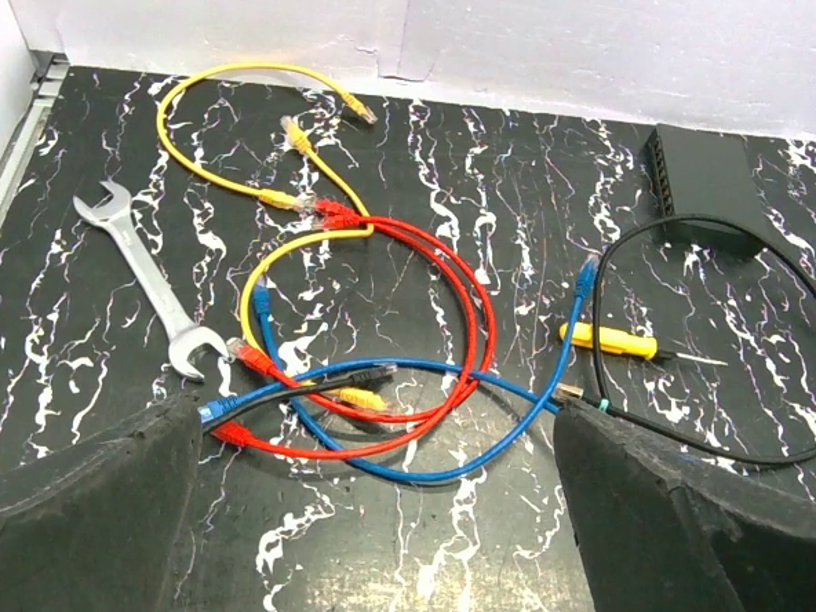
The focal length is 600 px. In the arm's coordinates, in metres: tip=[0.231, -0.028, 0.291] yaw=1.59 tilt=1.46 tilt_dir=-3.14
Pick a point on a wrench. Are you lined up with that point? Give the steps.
Wrench: pixel (190, 337)
Going straight down, the gripper lands at: (317, 601)
Error right in the picture ≈ -0.110 m
Error up in the picture ≈ 0.186 m
Picture right, in the arm's axes = (cos(yaw), sin(yaw)) = (cos(1.59), sin(1.59)) = (-0.019, 1.000)
Picture up, in the arm's axes = (-sin(yaw), cos(yaw)) = (-1.000, -0.019)
Move = error right × picture right + error up × picture up = -0.110 × (-0.019, 1.000) + 0.186 × (-1.000, -0.019) = (-0.184, -0.114) m
New position = tip + move = (0.231, -0.028) + (-0.184, -0.114) = (0.047, -0.142) m
Length of the move = √((-0.184)² + (-0.114)²) = 0.216 m
Lined up (within 0.02 m)? 0.216 ≥ 0.02, so no
